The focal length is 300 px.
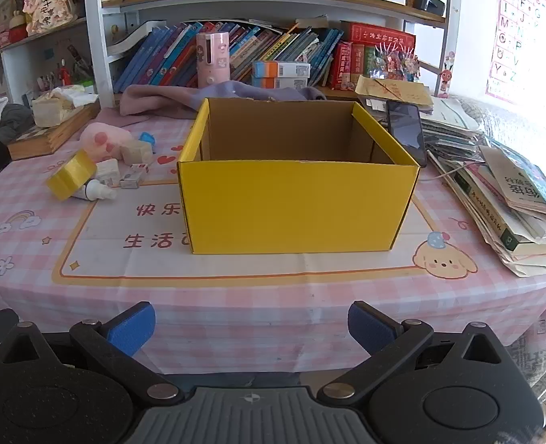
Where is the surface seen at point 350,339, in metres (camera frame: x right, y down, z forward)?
(0.096, 0.140, 0.334)

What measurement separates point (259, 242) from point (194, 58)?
25.19 inches

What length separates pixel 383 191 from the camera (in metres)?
0.30

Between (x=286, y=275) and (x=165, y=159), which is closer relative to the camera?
(x=286, y=275)

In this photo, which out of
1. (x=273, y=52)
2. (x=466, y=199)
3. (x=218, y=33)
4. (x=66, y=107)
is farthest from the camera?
(x=273, y=52)

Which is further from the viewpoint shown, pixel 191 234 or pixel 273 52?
pixel 273 52

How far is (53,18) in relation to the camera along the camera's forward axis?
50.0 centimetres

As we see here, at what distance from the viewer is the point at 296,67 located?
71.4cm

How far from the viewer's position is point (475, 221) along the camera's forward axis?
0.41m

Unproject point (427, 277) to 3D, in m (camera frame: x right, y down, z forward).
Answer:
(0.189, 0.065, 0.324)

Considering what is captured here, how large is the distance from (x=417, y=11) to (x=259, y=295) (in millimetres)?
815

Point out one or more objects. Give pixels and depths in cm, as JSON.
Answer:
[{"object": "checked tablecloth", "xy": [260, 287], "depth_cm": 30.6}, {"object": "yellow box", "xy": [296, 202], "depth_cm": 29.8}, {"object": "phone", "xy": [405, 130], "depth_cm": 54.8}]

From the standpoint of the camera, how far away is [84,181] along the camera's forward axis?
0.39 m

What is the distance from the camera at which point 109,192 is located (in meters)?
0.40

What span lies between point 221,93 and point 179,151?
0.676ft

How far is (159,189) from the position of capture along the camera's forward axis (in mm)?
434

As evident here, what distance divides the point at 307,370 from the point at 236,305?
0.628ft

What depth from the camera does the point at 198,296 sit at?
0.29 metres
